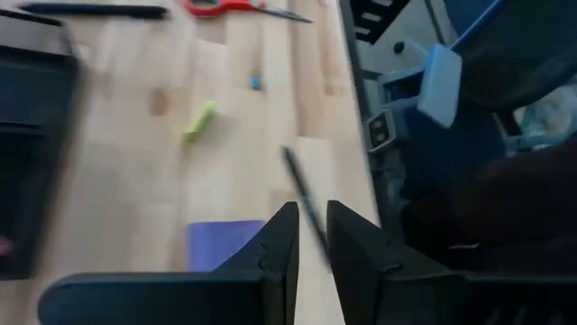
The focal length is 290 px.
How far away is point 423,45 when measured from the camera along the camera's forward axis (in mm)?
2120

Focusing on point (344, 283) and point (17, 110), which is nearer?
point (344, 283)

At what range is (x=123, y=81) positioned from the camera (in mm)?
303

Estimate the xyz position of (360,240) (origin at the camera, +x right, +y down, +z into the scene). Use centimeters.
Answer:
(1.8, 1.9, 7.4)

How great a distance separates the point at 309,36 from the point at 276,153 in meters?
0.206

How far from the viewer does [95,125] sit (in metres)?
0.276

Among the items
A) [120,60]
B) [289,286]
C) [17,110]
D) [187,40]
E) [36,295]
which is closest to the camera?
[289,286]

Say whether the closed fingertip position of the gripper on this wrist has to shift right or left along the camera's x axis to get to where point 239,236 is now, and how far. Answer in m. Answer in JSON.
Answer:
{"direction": "left", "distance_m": 0.059}

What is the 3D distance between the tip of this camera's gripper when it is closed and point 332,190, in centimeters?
23.5

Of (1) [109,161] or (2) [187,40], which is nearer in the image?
(1) [109,161]

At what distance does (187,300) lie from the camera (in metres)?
0.036

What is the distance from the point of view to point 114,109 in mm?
288

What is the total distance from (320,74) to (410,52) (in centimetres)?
189.9

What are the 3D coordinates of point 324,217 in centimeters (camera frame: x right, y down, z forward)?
(3.7, 5.7, 32.3)

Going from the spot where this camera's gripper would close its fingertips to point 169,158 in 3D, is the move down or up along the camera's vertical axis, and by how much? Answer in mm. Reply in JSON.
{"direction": "up", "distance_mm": 26}

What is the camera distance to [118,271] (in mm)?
238

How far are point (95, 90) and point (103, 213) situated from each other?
12.7 centimetres

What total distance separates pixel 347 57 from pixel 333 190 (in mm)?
220

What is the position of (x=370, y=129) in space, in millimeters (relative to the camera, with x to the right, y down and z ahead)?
(102, -46, 376)

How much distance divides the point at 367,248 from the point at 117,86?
319mm

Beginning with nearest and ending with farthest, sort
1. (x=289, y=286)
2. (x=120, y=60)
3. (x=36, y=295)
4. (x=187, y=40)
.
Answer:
(x=289, y=286), (x=36, y=295), (x=120, y=60), (x=187, y=40)

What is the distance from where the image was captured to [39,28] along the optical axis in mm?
251

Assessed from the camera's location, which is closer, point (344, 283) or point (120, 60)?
point (344, 283)

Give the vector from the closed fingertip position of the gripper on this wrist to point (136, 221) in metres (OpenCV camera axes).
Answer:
(-0.146, 0.031, 0.147)

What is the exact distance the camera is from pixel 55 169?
24.5 centimetres

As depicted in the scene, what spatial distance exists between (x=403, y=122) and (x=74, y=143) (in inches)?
13.62

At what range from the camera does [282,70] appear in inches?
15.19
